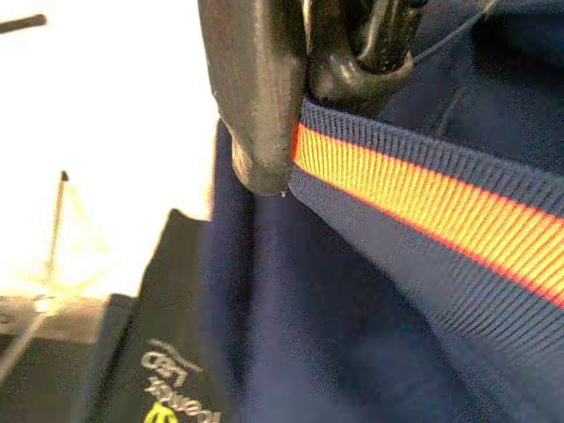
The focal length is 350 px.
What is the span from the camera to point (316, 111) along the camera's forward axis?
2.45 inches

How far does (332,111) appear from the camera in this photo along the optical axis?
0.06m

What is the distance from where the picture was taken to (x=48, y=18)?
2.351 feet

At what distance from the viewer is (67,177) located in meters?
0.95

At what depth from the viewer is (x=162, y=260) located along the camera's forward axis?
33.87 inches

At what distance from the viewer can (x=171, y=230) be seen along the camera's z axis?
93.9 centimetres

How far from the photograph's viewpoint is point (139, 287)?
30.69 inches

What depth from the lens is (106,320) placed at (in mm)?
678
